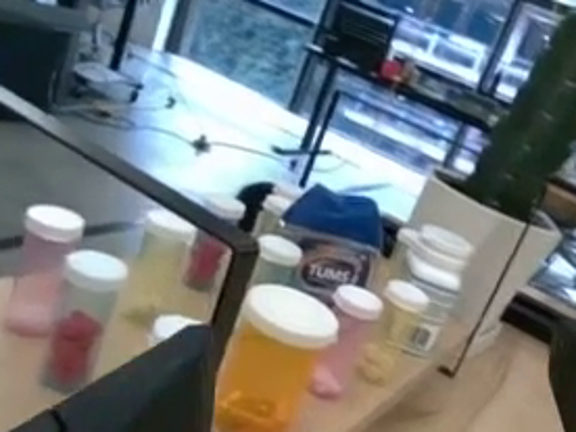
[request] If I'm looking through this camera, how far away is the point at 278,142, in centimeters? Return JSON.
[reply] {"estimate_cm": 490.7}
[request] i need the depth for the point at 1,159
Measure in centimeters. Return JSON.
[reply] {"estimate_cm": 301.9}
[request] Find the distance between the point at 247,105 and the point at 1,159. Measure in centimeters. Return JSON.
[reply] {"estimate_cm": 235.2}
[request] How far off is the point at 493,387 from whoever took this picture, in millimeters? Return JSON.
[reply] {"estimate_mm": 573}
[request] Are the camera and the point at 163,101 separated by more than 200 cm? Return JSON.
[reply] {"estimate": true}
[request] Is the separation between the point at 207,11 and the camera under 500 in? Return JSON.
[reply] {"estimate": true}
